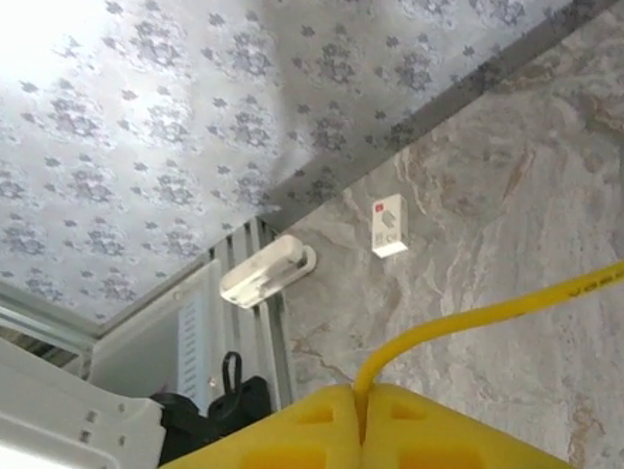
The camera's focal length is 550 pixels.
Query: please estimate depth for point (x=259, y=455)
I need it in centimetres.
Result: Point (x=259, y=455) sits about 7.3 cm away.
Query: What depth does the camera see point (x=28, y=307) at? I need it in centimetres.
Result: 72.3 cm, roughly.
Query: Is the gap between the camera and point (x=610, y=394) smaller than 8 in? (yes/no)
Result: no
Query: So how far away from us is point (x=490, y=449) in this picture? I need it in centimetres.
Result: Somewhere near 6.9 cm.
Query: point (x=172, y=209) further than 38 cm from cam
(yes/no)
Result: yes
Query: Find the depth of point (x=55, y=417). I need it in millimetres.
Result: It's 316 mm away.
